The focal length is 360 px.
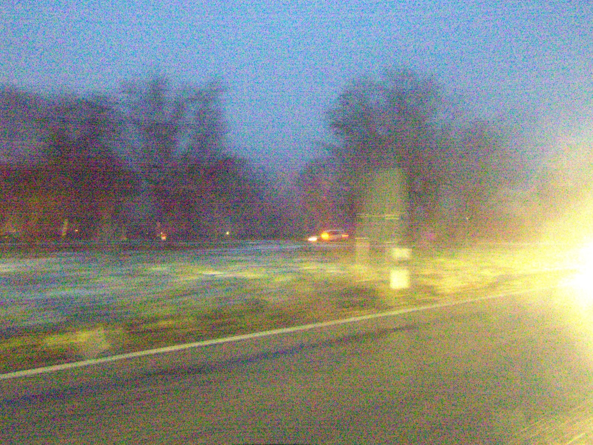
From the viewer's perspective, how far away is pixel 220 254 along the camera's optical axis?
14.1 m

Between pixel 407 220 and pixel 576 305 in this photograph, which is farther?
pixel 407 220

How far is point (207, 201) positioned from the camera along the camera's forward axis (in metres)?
21.8

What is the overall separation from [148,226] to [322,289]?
107 feet

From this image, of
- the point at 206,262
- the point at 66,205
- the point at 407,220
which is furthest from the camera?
the point at 407,220

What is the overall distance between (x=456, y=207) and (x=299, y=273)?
2563 centimetres

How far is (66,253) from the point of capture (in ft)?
45.5

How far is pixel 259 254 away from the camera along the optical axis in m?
14.6

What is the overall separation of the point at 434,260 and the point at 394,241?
7372mm

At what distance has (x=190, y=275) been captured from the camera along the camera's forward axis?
836cm

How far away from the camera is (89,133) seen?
16274 mm

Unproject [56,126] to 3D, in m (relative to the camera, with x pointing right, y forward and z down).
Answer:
(-8.49, 12.50, -3.26)

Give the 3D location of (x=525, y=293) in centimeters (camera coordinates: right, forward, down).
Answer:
(493, 814, 148)

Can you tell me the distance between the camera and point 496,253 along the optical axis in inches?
709

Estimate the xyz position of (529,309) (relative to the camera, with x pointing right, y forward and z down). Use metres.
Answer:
(4.13, 6.72, 1.49)

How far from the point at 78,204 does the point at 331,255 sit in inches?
685

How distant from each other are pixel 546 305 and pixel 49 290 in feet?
30.5

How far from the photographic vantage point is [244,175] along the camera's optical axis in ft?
118

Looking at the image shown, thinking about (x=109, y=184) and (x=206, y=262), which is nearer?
(x=206, y=262)

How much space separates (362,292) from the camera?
24.6 ft

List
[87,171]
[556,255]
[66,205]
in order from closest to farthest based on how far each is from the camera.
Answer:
[556,255] → [87,171] → [66,205]

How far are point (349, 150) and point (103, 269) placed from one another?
35.8 feet

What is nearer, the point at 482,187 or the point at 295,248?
the point at 295,248
